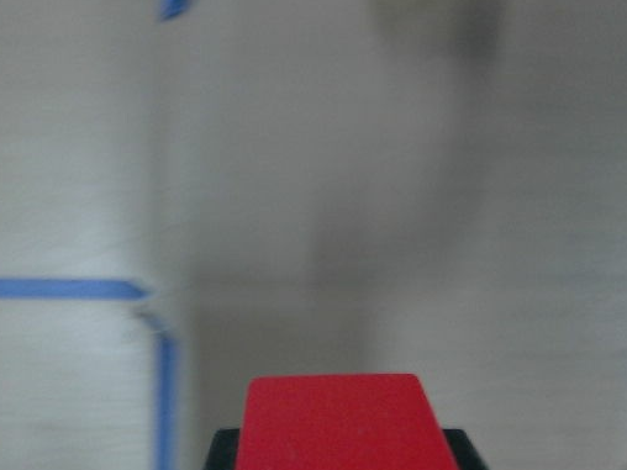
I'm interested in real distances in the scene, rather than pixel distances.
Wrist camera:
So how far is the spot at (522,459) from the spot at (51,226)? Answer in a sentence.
The estimated distance from the spot at (51,226) to the spot at (522,459) is 270 mm.

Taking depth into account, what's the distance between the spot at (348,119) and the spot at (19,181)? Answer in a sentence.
Measured point to point, the spot at (348,119) and the spot at (19,181) are 159 mm apart.

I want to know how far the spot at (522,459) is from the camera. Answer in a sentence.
In this image, the depth of the spot at (522,459) is roughly 303 mm.

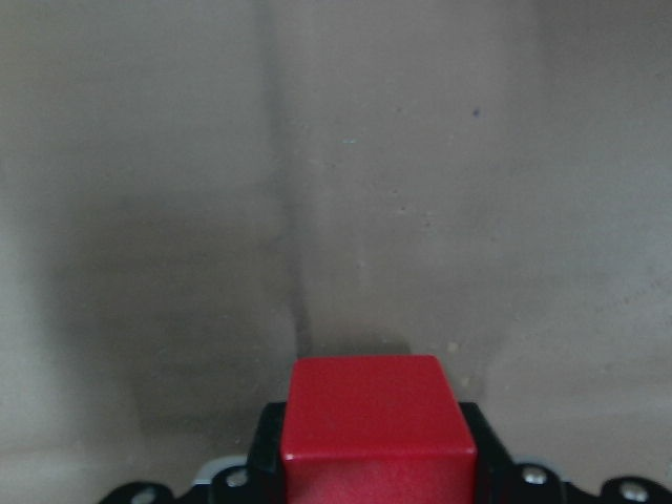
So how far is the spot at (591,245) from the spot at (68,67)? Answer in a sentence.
The estimated distance from the spot at (68,67) to the spot at (591,245) is 184 mm.

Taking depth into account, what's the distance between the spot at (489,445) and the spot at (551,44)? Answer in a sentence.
Measured point to point, the spot at (489,445) and the spot at (551,44) are 123 mm apart.

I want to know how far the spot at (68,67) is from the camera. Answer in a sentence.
In this image, the depth of the spot at (68,67) is roughly 155 mm.

